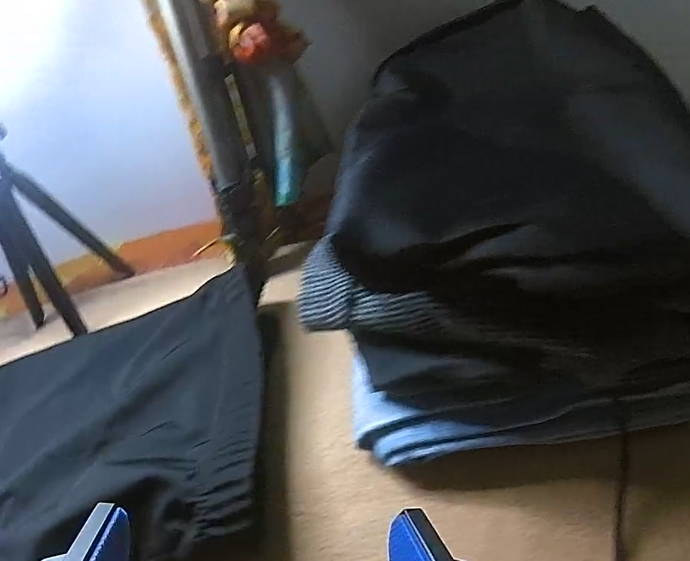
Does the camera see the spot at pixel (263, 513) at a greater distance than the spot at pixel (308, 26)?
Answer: No
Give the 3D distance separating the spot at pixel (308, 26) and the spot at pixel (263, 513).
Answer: ~34.8 cm
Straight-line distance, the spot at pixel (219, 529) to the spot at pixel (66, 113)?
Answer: ~39.2 cm
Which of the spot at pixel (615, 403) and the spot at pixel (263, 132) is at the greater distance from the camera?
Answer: The spot at pixel (263, 132)
